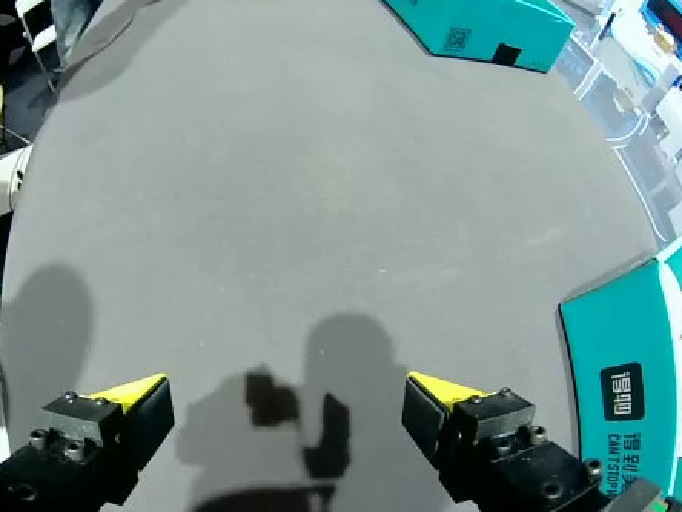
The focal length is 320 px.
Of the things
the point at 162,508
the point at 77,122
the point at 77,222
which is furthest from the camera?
the point at 77,122

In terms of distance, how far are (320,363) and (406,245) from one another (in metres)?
0.132

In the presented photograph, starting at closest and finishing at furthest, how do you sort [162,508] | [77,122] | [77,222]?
1. [162,508]
2. [77,222]
3. [77,122]

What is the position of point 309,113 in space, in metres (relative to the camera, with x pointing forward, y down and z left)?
(0.348, -0.164, 0.032)

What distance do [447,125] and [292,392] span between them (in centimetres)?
34.6

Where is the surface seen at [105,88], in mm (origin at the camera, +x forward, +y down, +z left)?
(338, -254, 332)

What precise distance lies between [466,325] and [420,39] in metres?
0.448

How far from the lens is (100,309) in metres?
0.236

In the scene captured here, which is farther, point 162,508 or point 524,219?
point 524,219

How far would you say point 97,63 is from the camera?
361 millimetres

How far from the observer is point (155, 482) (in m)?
0.190

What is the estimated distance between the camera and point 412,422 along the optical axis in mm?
109

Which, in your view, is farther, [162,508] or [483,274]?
[483,274]

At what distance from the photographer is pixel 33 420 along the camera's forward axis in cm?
17.8

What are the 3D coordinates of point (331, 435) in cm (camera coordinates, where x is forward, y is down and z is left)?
(23.0, 14.1, 0.3)

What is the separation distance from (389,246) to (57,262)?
33.9 centimetres

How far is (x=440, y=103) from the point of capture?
386 mm

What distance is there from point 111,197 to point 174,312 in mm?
153

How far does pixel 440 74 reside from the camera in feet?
1.357

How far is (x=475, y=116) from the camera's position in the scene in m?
0.388

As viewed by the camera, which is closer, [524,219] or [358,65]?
[524,219]

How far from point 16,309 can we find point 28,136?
1869 millimetres

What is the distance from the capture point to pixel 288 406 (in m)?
0.235
